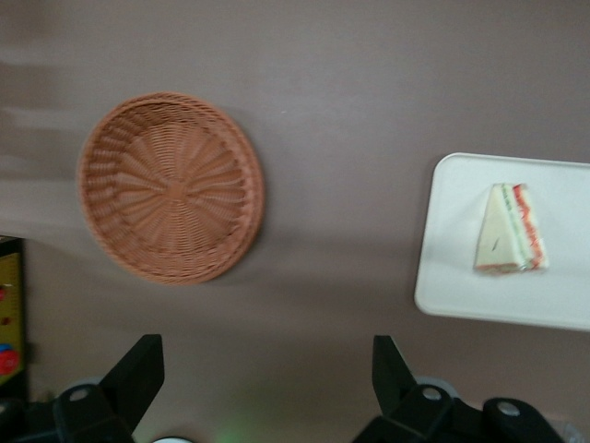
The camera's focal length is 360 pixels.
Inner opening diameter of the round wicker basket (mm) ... 275
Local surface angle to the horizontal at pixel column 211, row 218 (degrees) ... 2
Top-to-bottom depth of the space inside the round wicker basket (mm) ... 44
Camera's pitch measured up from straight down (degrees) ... 11
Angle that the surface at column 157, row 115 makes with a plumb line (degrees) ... 36
